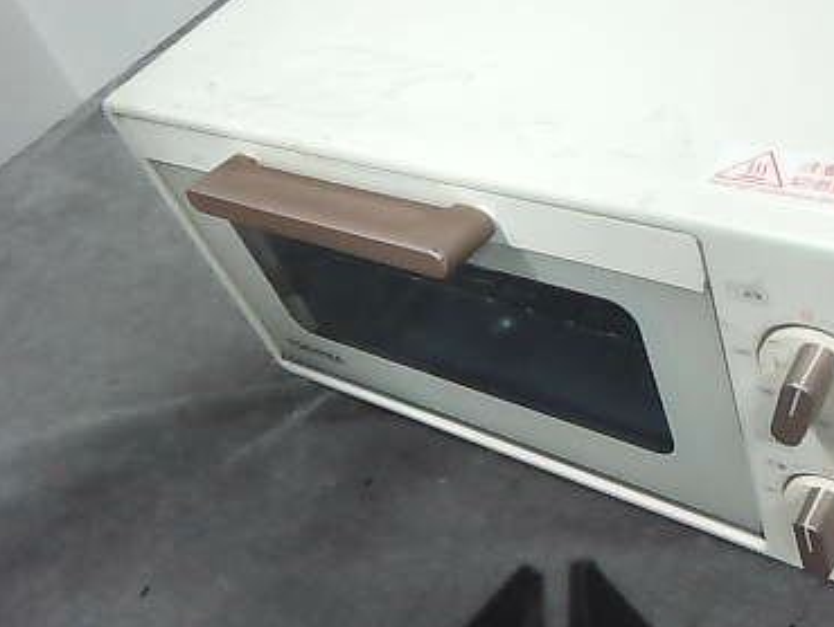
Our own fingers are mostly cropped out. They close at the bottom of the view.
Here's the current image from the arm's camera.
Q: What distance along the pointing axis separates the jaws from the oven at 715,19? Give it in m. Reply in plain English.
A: Along the tool axis, the oven at 715,19 sits beyond the tool tip by 0.272 meters.
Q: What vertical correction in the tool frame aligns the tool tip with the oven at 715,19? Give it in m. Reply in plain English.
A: To bring the jaws onto the oven at 715,19 vertically in the wrist view, the gripper should travel 0.052 meters up.
